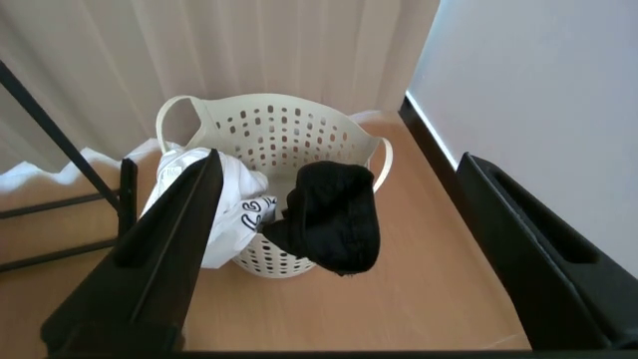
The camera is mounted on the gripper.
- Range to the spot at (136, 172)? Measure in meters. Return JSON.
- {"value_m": 1.005}
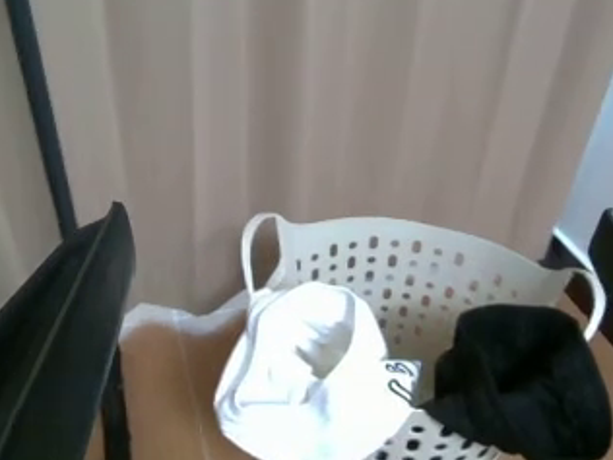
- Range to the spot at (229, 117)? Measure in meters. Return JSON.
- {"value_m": 1.016}
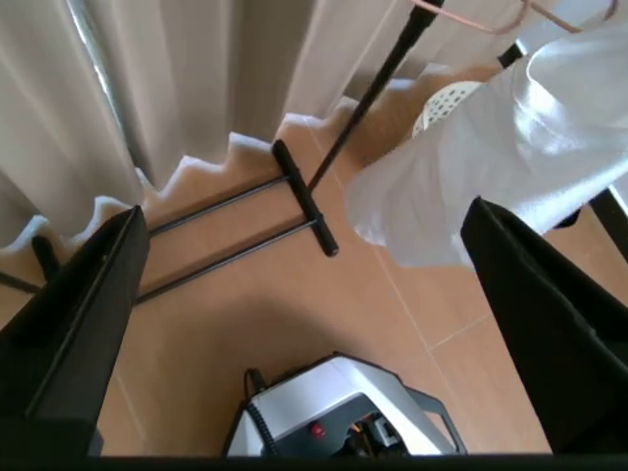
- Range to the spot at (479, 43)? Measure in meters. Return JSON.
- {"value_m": 1.513}
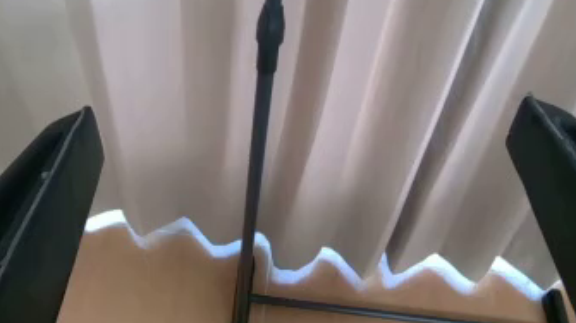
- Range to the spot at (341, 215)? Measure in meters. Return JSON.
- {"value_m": 1.301}
